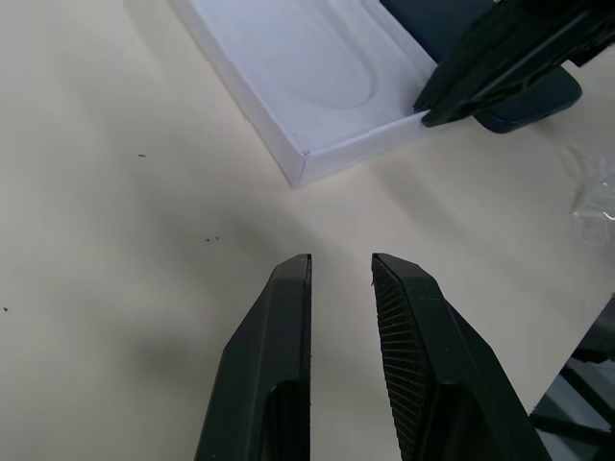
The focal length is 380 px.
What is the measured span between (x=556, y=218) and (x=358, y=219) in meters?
0.100

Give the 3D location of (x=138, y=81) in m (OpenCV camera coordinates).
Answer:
(-0.075, -0.067, 0.166)

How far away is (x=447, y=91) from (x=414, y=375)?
13.2 centimetres

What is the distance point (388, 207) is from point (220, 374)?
11.6 cm

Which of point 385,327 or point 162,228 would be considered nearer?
point 385,327

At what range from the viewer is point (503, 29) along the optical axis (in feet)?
0.482

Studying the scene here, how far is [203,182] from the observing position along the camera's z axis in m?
0.150

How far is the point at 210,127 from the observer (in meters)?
0.162

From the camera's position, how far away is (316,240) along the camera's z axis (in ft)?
0.482

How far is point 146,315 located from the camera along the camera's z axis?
4.82 inches

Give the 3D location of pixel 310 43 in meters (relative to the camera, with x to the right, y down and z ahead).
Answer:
(0.001, -0.099, 0.195)

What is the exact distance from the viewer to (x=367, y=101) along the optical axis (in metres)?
0.184

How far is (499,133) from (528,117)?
0.064 feet

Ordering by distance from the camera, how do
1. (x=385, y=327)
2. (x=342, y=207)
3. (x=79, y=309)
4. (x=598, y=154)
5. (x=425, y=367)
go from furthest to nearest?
(x=598, y=154) > (x=342, y=207) > (x=79, y=309) > (x=385, y=327) > (x=425, y=367)

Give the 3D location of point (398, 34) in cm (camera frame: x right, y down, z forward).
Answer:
(5.0, -11.2, 21.1)

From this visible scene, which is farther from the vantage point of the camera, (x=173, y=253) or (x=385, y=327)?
(x=173, y=253)

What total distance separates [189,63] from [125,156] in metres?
0.059

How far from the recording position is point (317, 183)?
160 mm

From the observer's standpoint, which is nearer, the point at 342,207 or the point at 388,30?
the point at 342,207

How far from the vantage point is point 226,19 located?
19.1 centimetres

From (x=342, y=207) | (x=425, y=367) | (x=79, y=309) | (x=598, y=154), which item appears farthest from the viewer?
(x=598, y=154)

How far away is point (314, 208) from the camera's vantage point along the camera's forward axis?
0.504 feet

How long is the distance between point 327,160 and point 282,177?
0.019 m
